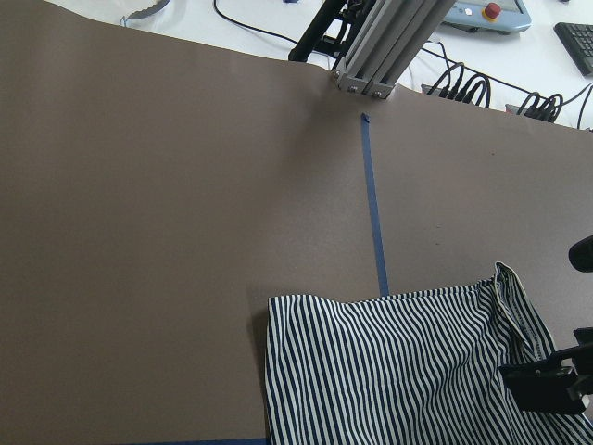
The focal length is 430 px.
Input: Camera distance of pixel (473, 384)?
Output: 40.8 centimeters
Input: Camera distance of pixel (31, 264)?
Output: 33.6 centimeters
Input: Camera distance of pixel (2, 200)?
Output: 34.8 centimeters
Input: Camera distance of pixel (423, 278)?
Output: 44.9 centimeters
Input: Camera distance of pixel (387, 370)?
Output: 38.6 centimeters
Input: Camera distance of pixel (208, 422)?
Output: 33.1 centimeters
